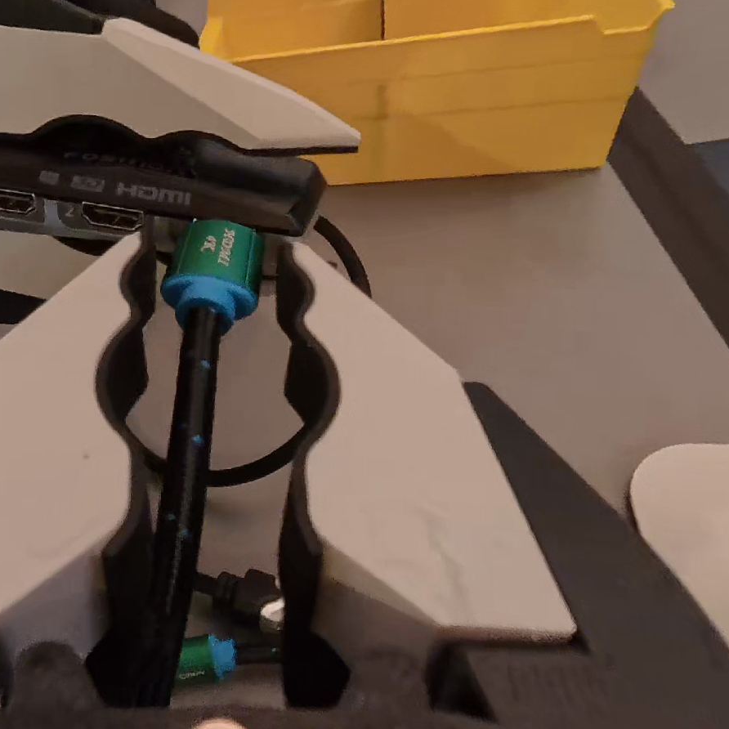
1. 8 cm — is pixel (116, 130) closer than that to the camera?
No
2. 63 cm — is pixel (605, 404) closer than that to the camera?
Yes
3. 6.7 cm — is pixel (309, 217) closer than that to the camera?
No
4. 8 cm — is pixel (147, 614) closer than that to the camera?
No
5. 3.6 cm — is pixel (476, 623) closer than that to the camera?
No
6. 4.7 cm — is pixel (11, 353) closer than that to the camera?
No
